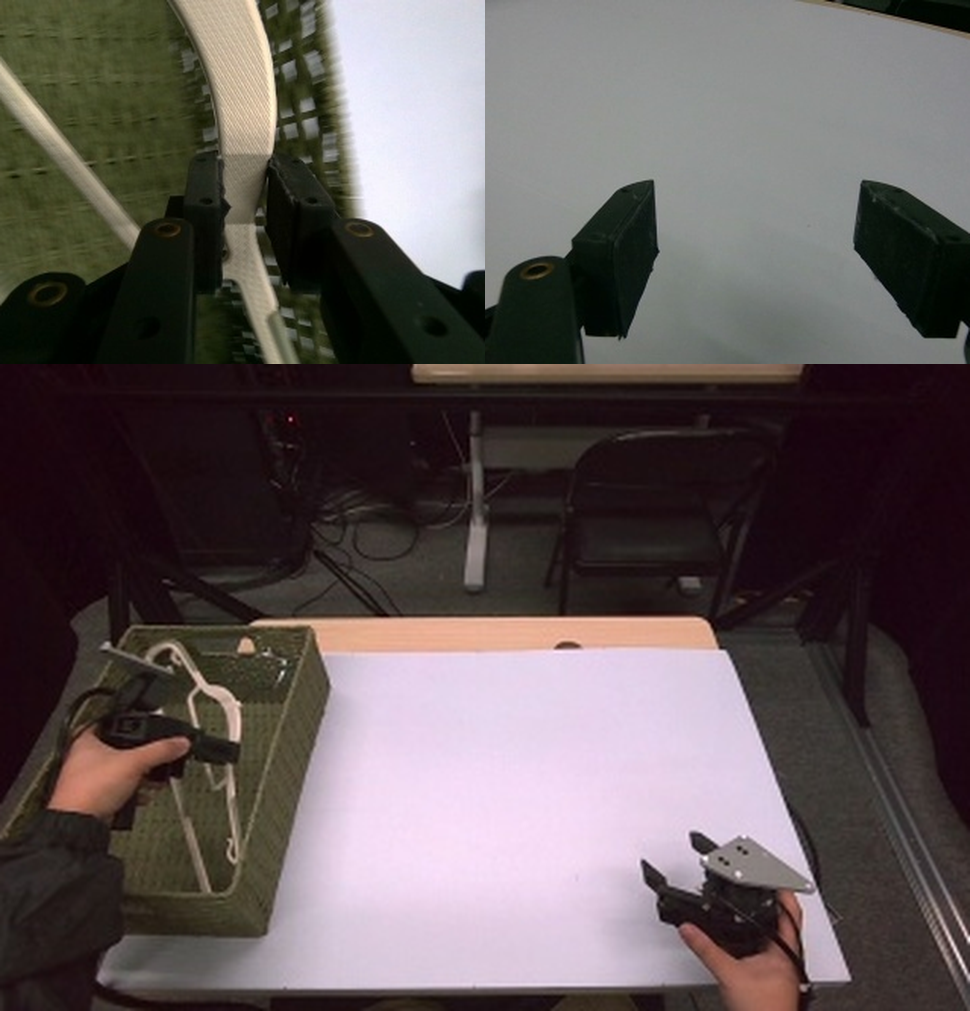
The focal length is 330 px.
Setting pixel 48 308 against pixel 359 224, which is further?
pixel 359 224

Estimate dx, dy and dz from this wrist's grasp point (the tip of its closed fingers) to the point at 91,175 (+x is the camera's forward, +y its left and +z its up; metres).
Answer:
(0.068, 0.088, 0.006)

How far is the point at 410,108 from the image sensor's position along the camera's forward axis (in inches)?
14.78

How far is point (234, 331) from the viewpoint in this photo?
22.4cm

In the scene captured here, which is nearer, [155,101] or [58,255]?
[58,255]

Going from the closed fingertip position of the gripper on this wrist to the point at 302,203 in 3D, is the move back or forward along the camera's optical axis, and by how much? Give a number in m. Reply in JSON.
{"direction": "back", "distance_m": 0.034}

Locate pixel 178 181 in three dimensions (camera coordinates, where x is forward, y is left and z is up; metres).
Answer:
(0.209, 0.041, 0.000)

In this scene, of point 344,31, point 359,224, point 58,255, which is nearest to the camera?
point 359,224

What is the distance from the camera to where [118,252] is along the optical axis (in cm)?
18.7

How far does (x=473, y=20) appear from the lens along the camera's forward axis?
1.560 ft

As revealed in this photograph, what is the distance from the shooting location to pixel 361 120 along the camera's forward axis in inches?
12.83

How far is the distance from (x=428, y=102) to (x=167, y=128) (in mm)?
334

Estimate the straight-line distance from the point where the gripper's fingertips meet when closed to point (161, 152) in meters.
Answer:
0.11

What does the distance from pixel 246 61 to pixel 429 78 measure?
1.303 feet

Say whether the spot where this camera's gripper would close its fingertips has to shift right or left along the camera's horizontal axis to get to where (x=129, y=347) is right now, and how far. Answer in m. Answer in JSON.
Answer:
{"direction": "left", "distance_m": 0.020}

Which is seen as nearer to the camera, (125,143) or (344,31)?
(125,143)

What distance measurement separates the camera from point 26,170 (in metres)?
0.16

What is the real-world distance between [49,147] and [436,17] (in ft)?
1.52

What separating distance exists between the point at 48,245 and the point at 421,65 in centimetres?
42.0

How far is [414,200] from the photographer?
37.5 centimetres

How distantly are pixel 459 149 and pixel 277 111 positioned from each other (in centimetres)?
39.4

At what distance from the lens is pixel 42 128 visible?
0.547 ft

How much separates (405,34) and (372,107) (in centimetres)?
11.2

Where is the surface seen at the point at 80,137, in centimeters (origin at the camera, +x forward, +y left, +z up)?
(17.7, 9.0, 2.5)

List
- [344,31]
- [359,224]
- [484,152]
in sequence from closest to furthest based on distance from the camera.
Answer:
1. [359,224]
2. [344,31]
3. [484,152]

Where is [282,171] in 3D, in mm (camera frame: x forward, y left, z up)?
(93, -11, 3)

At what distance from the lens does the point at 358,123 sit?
0.32m
